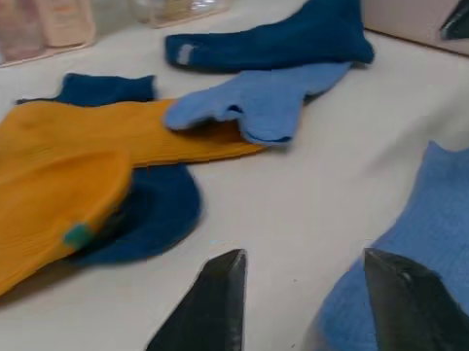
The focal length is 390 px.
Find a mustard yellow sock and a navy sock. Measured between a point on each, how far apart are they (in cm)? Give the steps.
Mustard yellow sock: at (39, 132), depth ≈ 25.9 cm
Navy sock: at (324, 32), depth ≈ 33.8 cm
Offset in the image plane ≈ 23.1 cm
Depth offset = 33.8 - 25.9 = 7.9 cm
Straight-line distance = sqrt(offset in the image plane^2 + depth offset^2) = sqrt(23.1^2 + 7.9^2) = 24.4 cm
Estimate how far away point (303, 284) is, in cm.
18.0
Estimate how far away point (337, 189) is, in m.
0.231
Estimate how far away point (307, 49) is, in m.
0.332
